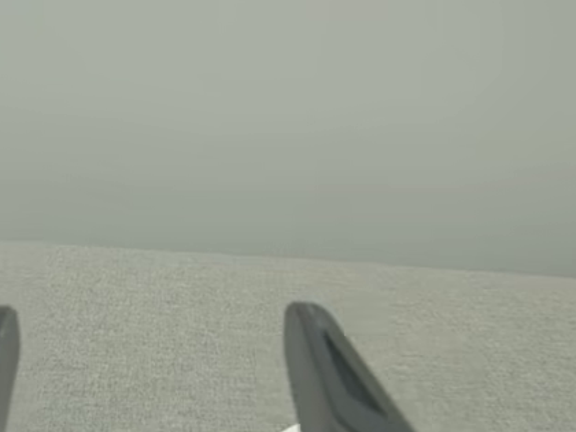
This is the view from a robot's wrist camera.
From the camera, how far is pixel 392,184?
64.9 cm.
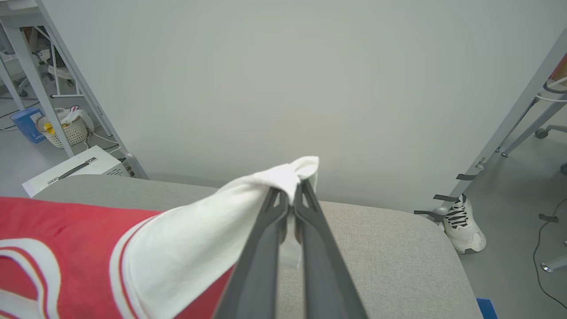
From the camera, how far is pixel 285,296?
34.8 cm.
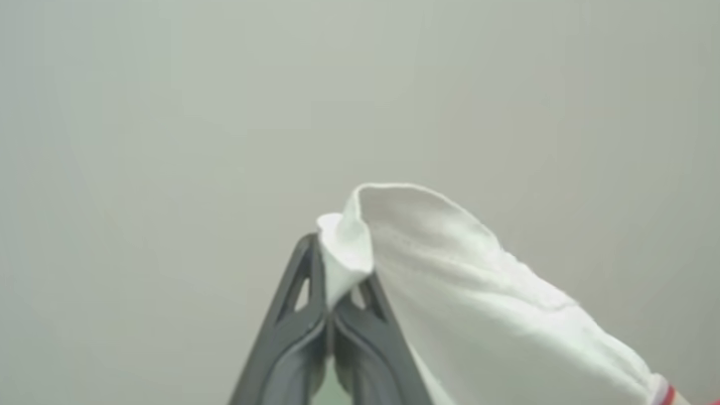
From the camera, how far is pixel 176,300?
53.6 cm.
